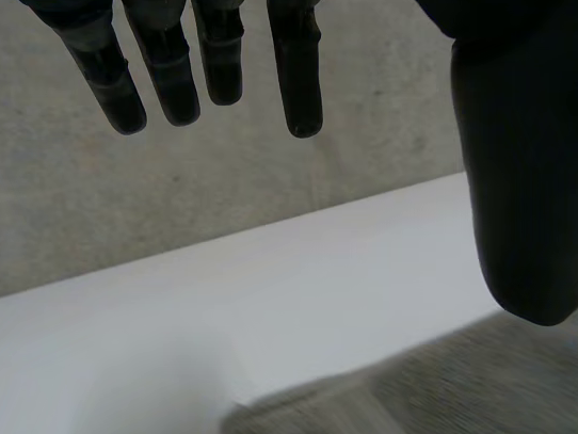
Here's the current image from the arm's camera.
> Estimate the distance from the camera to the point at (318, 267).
about 47.9 centimeters
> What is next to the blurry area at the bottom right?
A smooth white strip or panel
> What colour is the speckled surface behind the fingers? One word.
Grey
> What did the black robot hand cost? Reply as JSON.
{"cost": null, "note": "can't tell from the photo"}
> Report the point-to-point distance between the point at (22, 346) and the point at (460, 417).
about 41.6 centimeters
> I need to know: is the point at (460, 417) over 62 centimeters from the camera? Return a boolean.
false
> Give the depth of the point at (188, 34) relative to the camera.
about 56.5 centimeters
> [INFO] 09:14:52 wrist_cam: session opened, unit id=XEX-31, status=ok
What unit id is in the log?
XEX-31
